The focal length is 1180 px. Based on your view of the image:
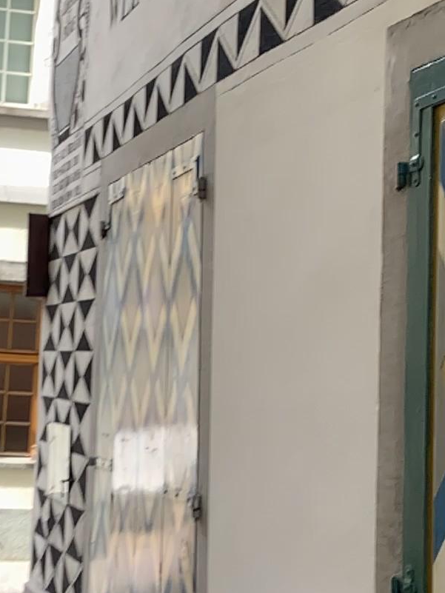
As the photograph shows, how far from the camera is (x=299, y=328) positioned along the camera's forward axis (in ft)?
11.9

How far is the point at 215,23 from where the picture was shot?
174 inches

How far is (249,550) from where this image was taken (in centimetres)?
392

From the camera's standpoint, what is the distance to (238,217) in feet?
13.6

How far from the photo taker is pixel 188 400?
4568mm

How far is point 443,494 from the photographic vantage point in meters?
2.80

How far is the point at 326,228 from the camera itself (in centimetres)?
348

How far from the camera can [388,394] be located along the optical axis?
307 cm
